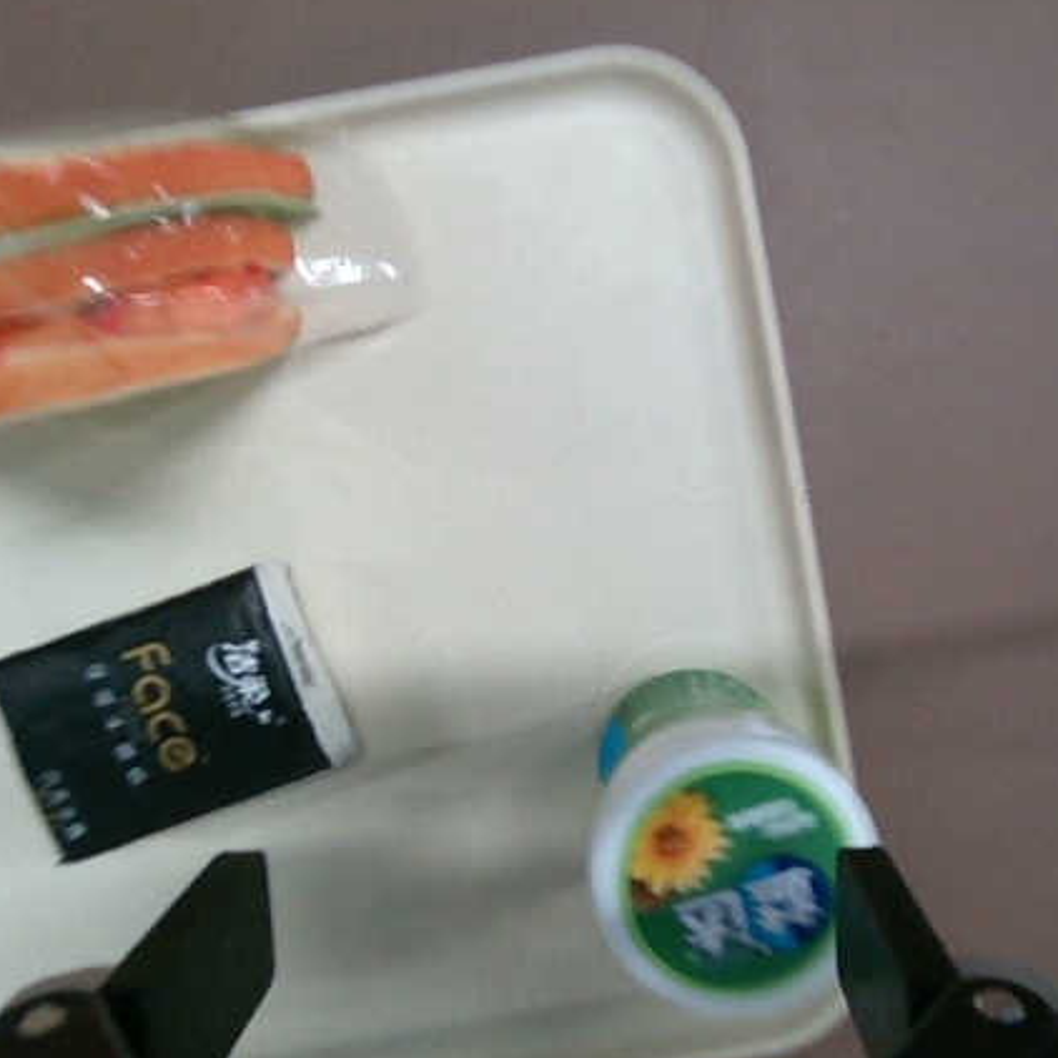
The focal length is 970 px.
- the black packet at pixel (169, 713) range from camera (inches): 9.2
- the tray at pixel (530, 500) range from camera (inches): 10.3
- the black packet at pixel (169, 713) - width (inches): 2.0
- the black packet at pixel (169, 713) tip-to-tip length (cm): 7.3
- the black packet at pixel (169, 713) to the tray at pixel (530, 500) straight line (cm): 10.4
